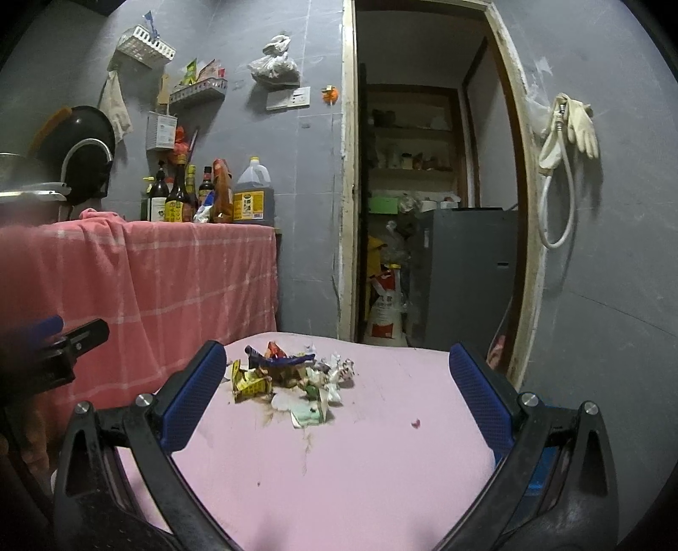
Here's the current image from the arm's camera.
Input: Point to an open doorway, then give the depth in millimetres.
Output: (428, 178), 1924 millimeters
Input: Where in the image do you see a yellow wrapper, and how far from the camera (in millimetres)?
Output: (250, 384), 300 millimeters
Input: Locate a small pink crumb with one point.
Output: (415, 423)
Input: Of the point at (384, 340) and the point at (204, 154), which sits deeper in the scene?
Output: The point at (384, 340) is further.
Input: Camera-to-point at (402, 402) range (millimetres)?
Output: Roughly 294 millimeters from the viewpoint.
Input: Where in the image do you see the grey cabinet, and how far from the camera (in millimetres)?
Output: (466, 271), 1106 millimeters
